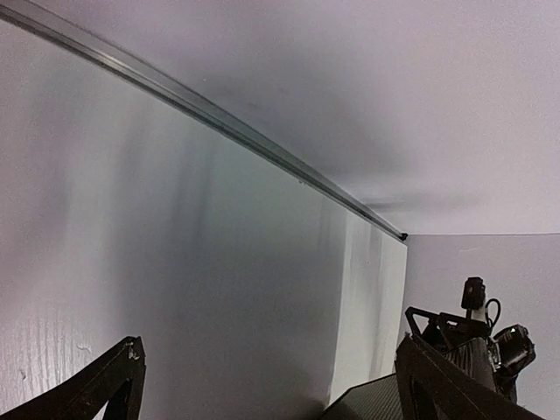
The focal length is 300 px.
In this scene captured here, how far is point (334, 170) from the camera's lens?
1.186 ft

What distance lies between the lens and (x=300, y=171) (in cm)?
33.9

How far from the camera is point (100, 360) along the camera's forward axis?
71 mm

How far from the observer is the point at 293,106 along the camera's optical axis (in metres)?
0.23

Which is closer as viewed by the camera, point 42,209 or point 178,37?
point 42,209

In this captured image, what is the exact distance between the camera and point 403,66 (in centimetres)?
15.7

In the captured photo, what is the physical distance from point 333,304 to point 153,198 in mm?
301

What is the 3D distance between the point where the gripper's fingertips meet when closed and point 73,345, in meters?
0.12

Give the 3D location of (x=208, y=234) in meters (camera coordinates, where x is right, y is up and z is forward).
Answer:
(-0.047, -0.021, 0.218)

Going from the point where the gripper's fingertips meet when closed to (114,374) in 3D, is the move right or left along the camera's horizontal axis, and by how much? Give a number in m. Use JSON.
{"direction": "left", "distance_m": 0.047}

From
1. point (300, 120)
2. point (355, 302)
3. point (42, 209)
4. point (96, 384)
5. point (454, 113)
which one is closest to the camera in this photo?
point (96, 384)

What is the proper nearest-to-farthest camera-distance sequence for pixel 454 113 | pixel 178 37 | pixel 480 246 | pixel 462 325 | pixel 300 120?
pixel 178 37 → pixel 454 113 → pixel 300 120 → pixel 462 325 → pixel 480 246

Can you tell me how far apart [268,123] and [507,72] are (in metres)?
0.20

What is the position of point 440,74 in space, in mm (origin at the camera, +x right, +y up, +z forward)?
(106, 82, 155)

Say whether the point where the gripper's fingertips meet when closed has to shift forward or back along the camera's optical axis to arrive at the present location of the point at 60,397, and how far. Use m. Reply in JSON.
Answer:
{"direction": "back", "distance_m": 0.042}

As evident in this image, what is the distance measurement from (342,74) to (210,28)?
0.09 m

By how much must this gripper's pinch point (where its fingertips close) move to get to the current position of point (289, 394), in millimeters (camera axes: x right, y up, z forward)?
(21, -166, 204)

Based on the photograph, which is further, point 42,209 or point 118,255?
point 118,255

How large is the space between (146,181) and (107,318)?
0.289 ft

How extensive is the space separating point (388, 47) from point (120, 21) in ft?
0.51

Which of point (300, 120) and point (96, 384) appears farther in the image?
point (300, 120)

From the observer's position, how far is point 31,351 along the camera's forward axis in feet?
0.35

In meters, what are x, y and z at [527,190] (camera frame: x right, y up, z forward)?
(0.364, 0.021, 0.316)

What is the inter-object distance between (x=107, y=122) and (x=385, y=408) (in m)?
0.35

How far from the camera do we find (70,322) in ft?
0.42

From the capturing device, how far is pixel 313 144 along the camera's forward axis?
297mm

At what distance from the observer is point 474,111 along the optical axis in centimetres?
18.3
